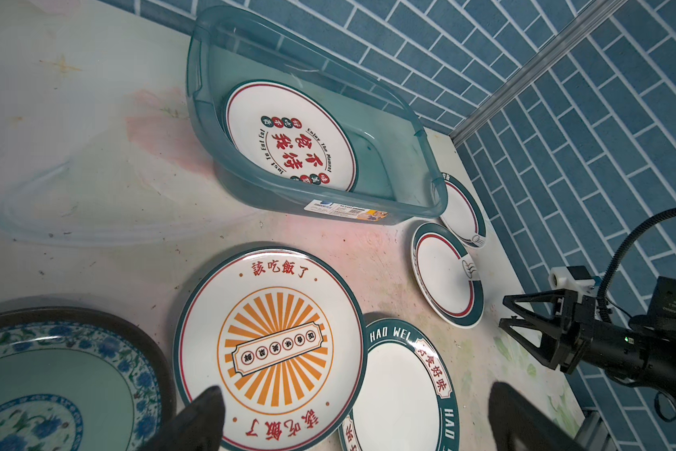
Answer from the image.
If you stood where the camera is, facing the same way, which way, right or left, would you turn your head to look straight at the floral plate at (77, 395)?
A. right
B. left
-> B. left
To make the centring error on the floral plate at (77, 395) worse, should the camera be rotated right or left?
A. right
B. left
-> A. right
